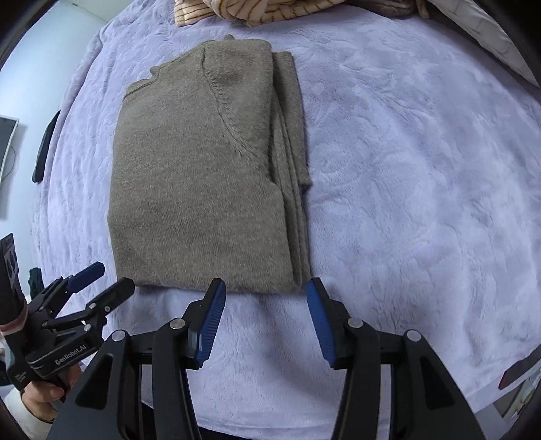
Let me know the depth of point column 272, row 354. Answer: 15.0 cm.
Who is nearer to the camera, the bedspread at column 422, row 186 or point column 192, row 153? Answer: The bedspread at column 422, row 186.
Can you measure the bedspread at column 422, row 186 to point column 444, row 210? Answer: 2.5 cm.
depth from camera for point column 444, row 210 Answer: 10.9 cm.
Determine whether point column 409, row 251 is located at a distance greater than 9 cm from the camera. Return a boolean. Answer: True
need distance point column 272, row 354 to point column 244, row 359 Answer: 2.7 cm.
Looking at this photo, what's the depth of point column 220, row 131? Answer: 14.6 cm.
Could you work out the distance between point column 225, row 150 and point column 220, row 131? Answer: 1.8 cm.
